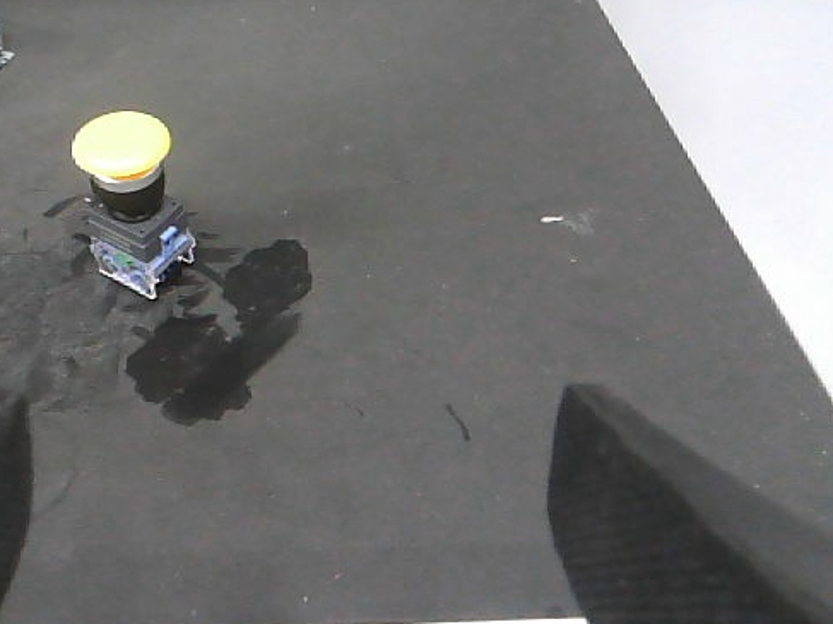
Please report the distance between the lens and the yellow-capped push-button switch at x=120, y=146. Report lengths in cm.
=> Somewhere near 34 centimetres.
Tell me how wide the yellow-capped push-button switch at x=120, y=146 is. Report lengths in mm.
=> 39 millimetres
